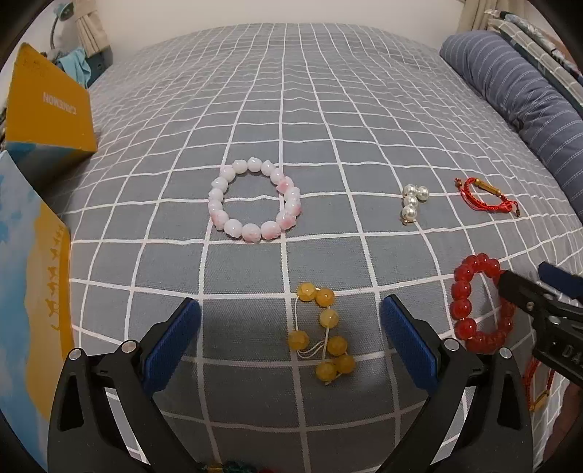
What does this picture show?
Several beaded bracelets and small pieces of jewellery are laid out on a grey fabric surface with white lines, with dark gripper fingers reaching in from the bottom.

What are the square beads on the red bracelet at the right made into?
The beads on that red bracelet are round, not square.

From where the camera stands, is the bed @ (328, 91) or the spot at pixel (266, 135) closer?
the spot at pixel (266, 135)

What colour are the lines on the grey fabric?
The lines are white.

